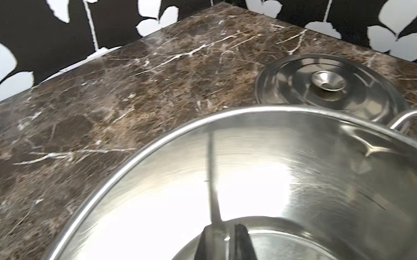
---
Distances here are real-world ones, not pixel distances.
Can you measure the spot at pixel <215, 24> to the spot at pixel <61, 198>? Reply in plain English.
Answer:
Measured in 3D, the distance from the spot at pixel <215, 24> to the spot at pixel <61, 198> is 51.6cm.
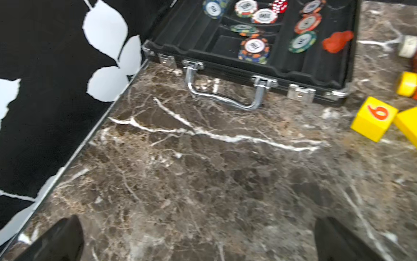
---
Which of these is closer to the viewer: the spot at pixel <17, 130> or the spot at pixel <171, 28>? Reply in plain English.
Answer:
Of the spot at pixel <17, 130> and the spot at pixel <171, 28>, the lower depth value goes to the spot at pixel <17, 130>.
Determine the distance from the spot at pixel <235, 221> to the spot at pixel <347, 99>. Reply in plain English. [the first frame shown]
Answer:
The straight-line distance between the spot at pixel <235, 221> and the spot at pixel <347, 99> is 32.3cm.
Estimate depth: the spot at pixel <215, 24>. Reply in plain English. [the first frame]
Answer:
The camera is separated from the spot at pixel <215, 24> by 69.5cm.
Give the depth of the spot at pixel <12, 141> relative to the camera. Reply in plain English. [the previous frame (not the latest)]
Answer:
The spot at pixel <12, 141> has a depth from the camera of 43.8cm.
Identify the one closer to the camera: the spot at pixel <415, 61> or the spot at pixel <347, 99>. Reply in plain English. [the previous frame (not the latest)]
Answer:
In the comparison between the spot at pixel <415, 61> and the spot at pixel <347, 99>, the closer to the camera is the spot at pixel <347, 99>.
